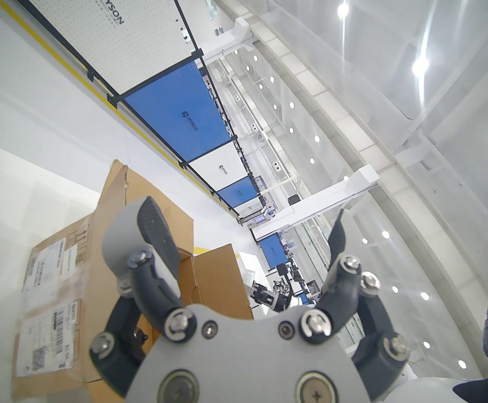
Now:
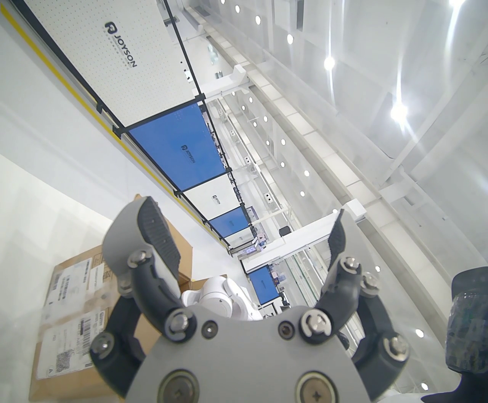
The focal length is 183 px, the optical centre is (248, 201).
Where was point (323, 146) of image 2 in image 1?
[335, 108]
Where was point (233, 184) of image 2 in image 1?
[240, 154]
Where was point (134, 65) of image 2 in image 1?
[121, 21]
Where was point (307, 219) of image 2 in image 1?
[317, 187]
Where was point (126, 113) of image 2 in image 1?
[118, 78]
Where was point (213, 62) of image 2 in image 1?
[212, 17]
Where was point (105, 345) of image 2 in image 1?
on the gripper
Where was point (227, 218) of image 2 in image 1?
[235, 188]
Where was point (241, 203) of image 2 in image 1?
[248, 173]
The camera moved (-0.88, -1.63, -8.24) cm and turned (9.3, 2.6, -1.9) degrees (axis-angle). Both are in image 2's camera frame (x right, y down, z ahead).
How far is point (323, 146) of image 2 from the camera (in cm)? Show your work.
In image 1: (335, 108)
Lens distortion: small
Without the rotation = (335, 108) rotated by (-9.3, -2.6, 1.9) degrees = (322, 147)
Shift in x = 322 - 323 = -1 px, too small to triangulate
Depth by eye ≈ 608.5 cm
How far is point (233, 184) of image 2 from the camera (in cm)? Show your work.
In image 1: (240, 154)
Lens distortion: small
Without the rotation = (240, 154) rotated by (-9.3, -2.6, 1.9) degrees = (233, 184)
Shift in x = 233 - 233 = 0 px, too small to triangulate
Depth by eye ≈ 375.2 cm
